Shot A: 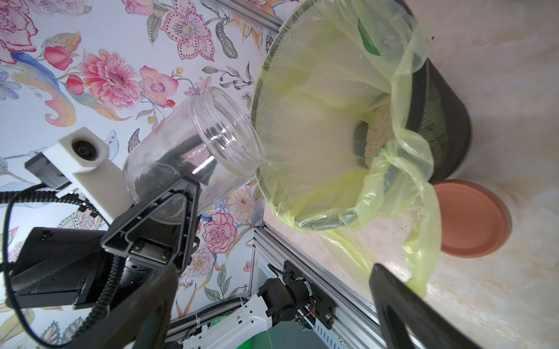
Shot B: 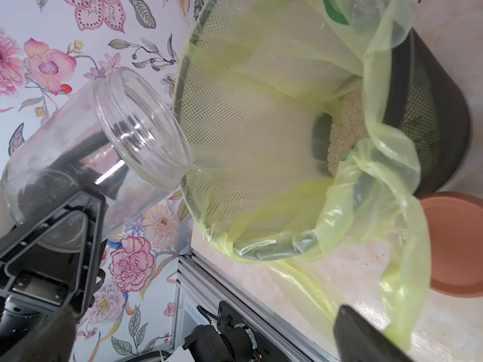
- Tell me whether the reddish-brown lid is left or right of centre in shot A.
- right
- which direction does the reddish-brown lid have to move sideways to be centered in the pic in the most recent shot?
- left
